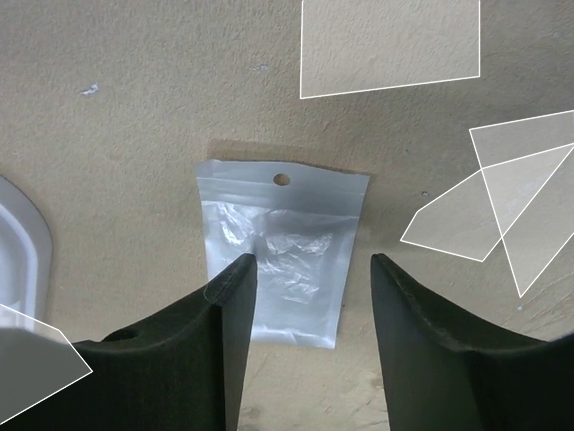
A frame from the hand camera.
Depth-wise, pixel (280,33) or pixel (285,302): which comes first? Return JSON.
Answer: {"answer": "pixel (280,33)"}
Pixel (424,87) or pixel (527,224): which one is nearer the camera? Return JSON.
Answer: {"answer": "pixel (424,87)"}
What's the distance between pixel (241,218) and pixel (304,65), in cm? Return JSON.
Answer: {"answer_cm": 6.1}
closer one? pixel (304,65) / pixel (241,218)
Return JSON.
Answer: {"answer": "pixel (304,65)"}
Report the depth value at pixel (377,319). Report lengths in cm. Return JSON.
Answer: {"answer_cm": 12.6}
